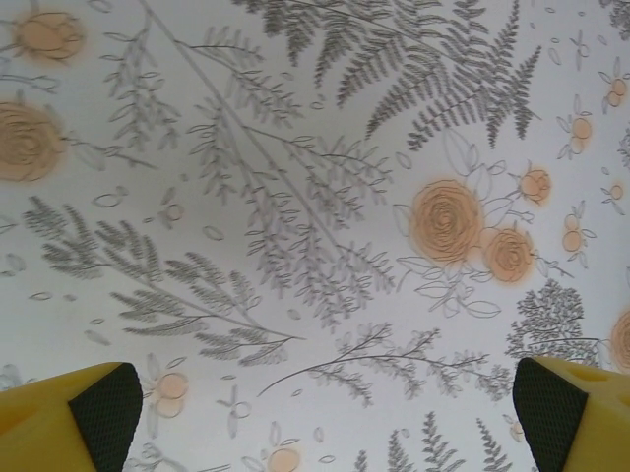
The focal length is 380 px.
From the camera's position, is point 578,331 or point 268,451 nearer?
point 268,451

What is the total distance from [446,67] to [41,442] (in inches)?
7.71

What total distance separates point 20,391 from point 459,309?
0.169m

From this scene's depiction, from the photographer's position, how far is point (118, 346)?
0.142 metres

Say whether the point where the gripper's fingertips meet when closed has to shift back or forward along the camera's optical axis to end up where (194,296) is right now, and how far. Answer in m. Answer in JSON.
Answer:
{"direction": "forward", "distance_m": 0.056}

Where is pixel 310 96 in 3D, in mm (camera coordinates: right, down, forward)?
(-3, -59, 162)

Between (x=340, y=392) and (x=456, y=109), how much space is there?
142mm

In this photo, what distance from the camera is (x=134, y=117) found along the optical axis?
0.142 metres

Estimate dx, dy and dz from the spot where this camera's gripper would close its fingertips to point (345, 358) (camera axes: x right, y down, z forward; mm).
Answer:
(10, 19, 75)

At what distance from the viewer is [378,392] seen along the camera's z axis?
174 mm

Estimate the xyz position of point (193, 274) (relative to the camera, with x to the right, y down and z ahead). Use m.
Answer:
(-0.049, 0.015, 0.150)

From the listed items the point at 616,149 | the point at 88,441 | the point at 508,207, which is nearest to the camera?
the point at 88,441

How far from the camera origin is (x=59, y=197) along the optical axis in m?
0.136

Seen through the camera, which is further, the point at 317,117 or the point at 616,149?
the point at 616,149

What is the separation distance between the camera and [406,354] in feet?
0.584

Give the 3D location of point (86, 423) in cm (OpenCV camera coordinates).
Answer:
(-4.5, 3.7, 7.4)

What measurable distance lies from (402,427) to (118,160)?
0.167 metres

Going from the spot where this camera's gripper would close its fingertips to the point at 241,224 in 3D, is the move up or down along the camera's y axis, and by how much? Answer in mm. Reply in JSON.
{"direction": "up", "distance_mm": 39}

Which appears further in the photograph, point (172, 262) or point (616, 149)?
point (616, 149)

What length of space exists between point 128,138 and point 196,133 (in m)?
0.025

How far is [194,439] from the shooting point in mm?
151

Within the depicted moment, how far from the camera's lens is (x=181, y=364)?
149mm

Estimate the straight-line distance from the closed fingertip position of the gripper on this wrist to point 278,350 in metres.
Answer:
0.070

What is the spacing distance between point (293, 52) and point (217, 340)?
12.2cm

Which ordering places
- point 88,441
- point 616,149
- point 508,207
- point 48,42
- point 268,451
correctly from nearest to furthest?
point 88,441 → point 48,42 → point 268,451 → point 508,207 → point 616,149

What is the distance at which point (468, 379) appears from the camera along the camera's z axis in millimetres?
188

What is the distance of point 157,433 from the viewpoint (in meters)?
0.147
